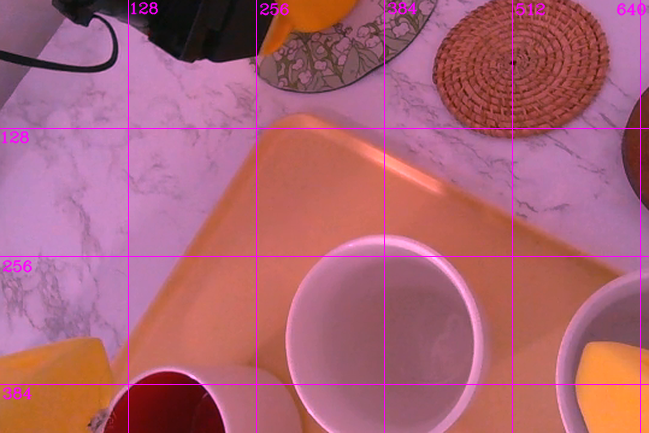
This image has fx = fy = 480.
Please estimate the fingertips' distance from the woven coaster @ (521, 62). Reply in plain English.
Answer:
Roughly 26.9 cm.
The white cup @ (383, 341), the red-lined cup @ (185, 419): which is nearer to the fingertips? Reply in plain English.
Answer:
The white cup is nearer.
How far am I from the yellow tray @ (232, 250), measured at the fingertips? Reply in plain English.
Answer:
About 26.6 cm.
